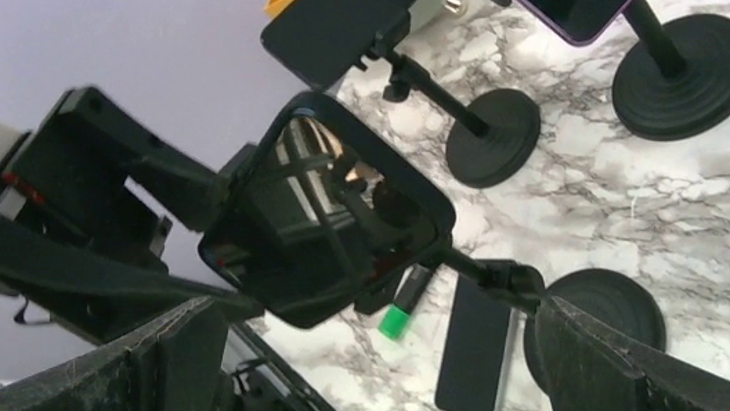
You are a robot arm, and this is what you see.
Operator: If the robot kept only the left half of the image, would the phone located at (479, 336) still be visible?
Robot: no
Operator: If the phone is the target, is a rightward correction in the camera view the wrong move?
Robot: no
